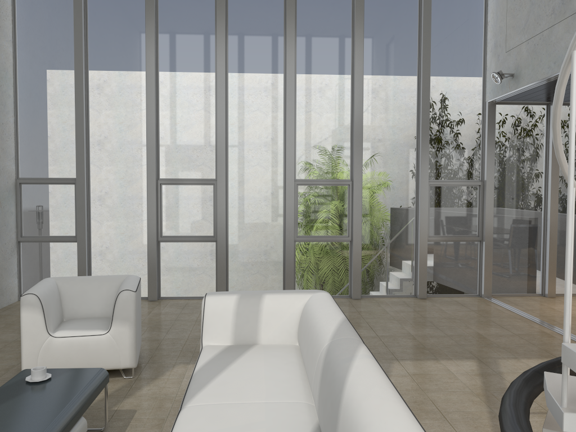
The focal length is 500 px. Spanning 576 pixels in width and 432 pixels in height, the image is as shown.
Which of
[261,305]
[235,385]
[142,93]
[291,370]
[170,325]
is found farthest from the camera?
[142,93]

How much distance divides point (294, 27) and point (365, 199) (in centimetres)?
248

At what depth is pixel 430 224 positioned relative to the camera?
22.7 ft

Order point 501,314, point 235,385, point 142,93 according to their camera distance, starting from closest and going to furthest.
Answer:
point 235,385 → point 501,314 → point 142,93

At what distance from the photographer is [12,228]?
644 centimetres

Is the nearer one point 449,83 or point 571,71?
point 571,71

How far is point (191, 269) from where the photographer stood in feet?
22.2

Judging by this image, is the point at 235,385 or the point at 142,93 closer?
the point at 235,385

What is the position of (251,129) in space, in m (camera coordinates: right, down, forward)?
(-0.50, -1.17, 6.72)

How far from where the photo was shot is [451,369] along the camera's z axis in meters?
4.09

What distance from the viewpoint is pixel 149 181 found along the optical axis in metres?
6.56

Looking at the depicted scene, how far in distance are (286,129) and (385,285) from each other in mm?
2534

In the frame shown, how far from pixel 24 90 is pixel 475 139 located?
608 centimetres

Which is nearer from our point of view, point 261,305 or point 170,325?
point 261,305

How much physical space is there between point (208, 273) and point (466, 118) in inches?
162

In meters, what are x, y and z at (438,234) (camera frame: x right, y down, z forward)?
(2.09, 0.26, 6.93)

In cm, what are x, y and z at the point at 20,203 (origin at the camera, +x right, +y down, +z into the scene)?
(-353, -16, 658)

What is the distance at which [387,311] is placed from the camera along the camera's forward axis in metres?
6.10

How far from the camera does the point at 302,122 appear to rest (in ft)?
22.1

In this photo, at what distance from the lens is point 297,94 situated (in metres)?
6.73

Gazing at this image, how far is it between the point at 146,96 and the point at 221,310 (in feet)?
12.9

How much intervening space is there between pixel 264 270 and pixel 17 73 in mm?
4139

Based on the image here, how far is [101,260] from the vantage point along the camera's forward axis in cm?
668
